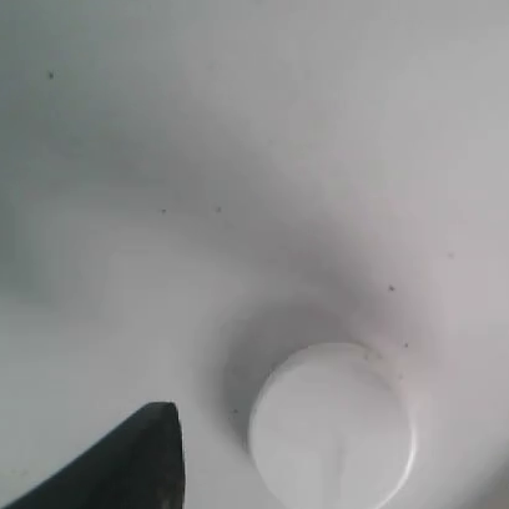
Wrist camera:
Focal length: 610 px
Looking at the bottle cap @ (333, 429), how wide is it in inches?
1.6 inches
